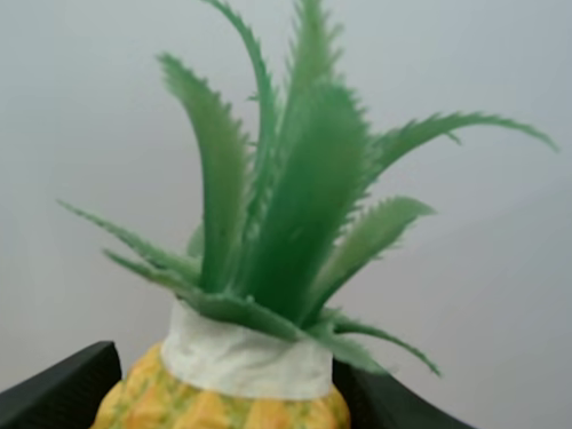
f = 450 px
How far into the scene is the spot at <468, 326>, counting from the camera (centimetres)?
About 31.9 centimetres.
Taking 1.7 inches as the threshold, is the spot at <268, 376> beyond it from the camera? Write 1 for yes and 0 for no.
1
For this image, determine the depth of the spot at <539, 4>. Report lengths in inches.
About 9.1 inches.
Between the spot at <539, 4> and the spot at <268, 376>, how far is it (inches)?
About 9.5 inches.
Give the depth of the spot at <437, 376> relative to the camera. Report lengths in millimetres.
About 342 millimetres.
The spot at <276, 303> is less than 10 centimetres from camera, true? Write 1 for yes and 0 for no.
1
